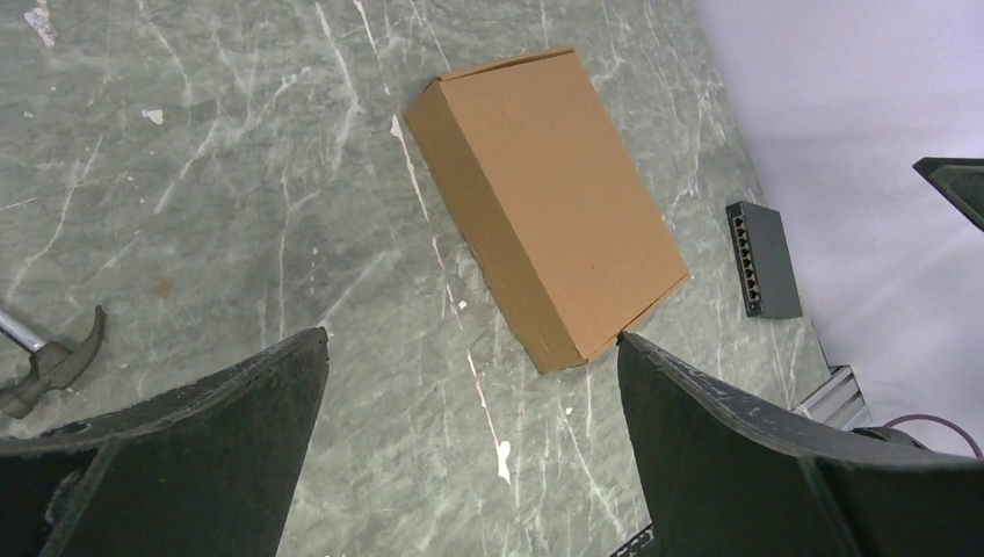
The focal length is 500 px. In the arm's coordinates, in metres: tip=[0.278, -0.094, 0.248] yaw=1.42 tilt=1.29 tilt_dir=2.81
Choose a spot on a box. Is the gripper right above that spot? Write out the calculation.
Box: pixel (555, 214)
Where the gripper would land: (295, 406)
Offset right in the image ≈ 0.177 m
Offset up in the image ≈ 0.166 m
Image right, in the arm's axes = (cos(yaw), sin(yaw)) = (cos(1.42), sin(1.42)) = (0.150, 0.989)
Image up, in the arm's axes = (-sin(yaw), cos(yaw)) = (-0.989, 0.150)
Move = offset right × image right + offset up × image up = 0.177 × (0.150, 0.989) + 0.166 × (-0.989, 0.150) = (-0.138, 0.200) m
Target = tip + move = (0.278, -0.094) + (-0.138, 0.200) = (0.140, 0.106) m
Length of the move = √((-0.138)² + 0.200²) = 0.243 m
Lined up (within 0.02 m)? 0.243 ≥ 0.02, so no
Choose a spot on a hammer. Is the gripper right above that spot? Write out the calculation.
Hammer: pixel (59, 364)
Where the gripper would land: (295, 406)
Offset right in the image ≈ -0.128 m
Offset up in the image ≈ 0.011 m
Image right, in the arm's axes = (cos(yaw), sin(yaw)) = (cos(1.42), sin(1.42)) = (0.150, 0.989)
Image up, in the arm's axes = (-sin(yaw), cos(yaw)) = (-0.989, 0.150)
Move = offset right × image right + offset up × image up = -0.128 × (0.150, 0.989) + 0.011 × (-0.989, 0.150) = (-0.030, -0.125) m
Target = tip + move = (0.278, -0.094) + (-0.030, -0.125) = (0.248, -0.219) m
Length of the move = √((-0.030)² + (-0.125)²) = 0.129 m
Lined up (within 0.02 m)? 0.129 ≥ 0.02, so no
